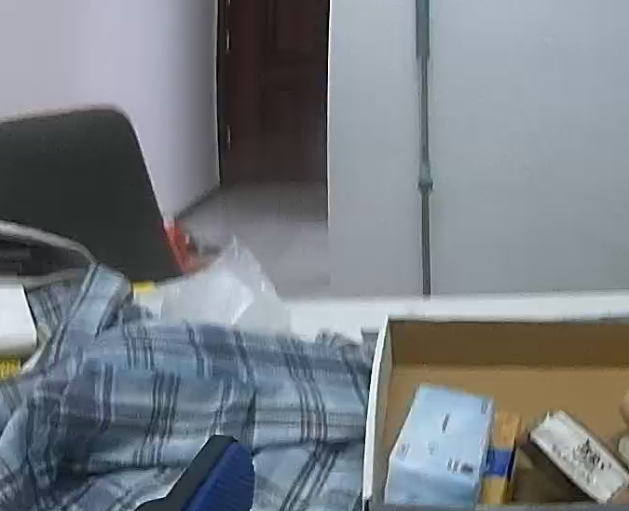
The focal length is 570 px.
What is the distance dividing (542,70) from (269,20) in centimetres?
302.9

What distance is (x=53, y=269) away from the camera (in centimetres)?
51.4

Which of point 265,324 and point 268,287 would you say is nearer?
point 265,324

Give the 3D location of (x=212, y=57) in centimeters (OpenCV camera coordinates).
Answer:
(-80.9, -144.6, 405.3)

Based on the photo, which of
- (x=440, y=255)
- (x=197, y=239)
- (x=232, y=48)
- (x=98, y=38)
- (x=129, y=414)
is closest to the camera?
(x=129, y=414)

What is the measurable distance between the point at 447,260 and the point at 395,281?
15.5cm

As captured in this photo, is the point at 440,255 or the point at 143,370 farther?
the point at 440,255

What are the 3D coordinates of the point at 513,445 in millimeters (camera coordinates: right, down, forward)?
(105, 104, 285)

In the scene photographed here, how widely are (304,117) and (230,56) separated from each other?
742mm

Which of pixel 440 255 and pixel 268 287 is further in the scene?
pixel 440 255

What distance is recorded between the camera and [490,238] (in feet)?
4.83

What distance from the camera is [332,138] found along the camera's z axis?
4.824ft

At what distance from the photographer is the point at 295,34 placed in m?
3.92

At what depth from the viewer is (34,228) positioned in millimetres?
924

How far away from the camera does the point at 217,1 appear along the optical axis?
3956mm

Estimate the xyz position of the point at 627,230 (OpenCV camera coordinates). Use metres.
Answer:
(0.846, -0.075, 1.394)

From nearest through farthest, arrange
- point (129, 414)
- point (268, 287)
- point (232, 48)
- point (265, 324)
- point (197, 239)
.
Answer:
point (129, 414), point (265, 324), point (268, 287), point (197, 239), point (232, 48)

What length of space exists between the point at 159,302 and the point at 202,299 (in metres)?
0.04

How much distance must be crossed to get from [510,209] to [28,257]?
122.9cm

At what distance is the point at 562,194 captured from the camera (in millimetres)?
1404

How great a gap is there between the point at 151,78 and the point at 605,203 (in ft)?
8.66

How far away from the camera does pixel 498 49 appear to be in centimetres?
132.7

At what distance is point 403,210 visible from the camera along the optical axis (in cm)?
149.2
